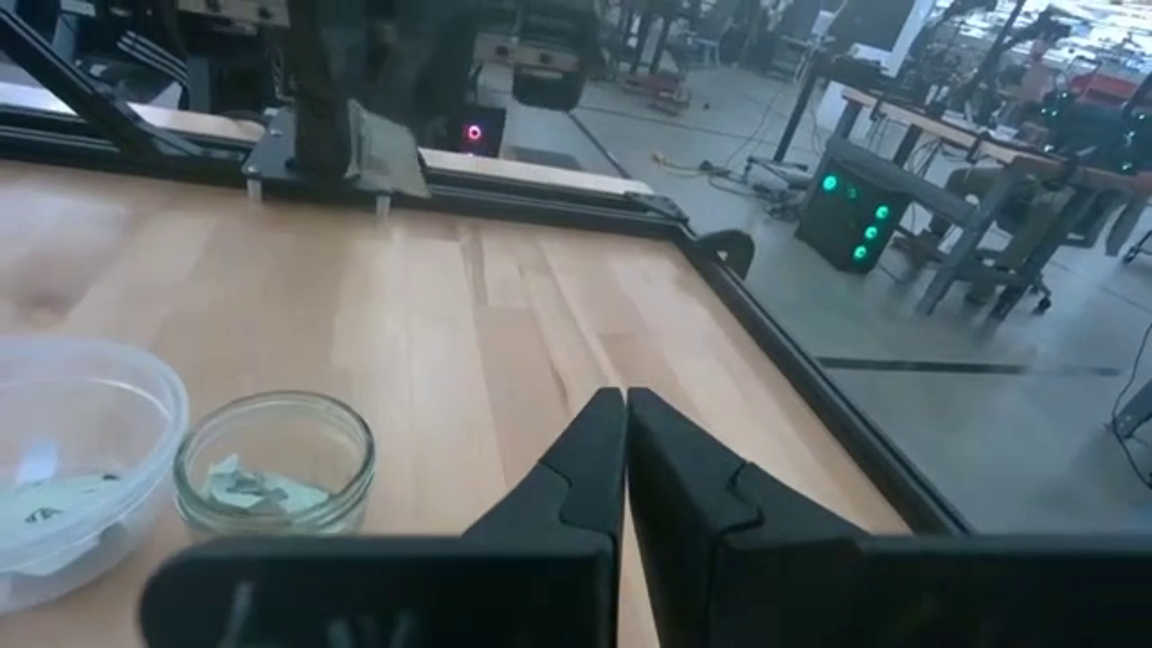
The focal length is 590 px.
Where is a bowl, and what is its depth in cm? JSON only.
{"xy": [94, 398], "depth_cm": 24.6}
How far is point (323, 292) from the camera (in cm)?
41.2
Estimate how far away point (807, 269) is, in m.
3.16
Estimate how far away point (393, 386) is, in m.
0.35
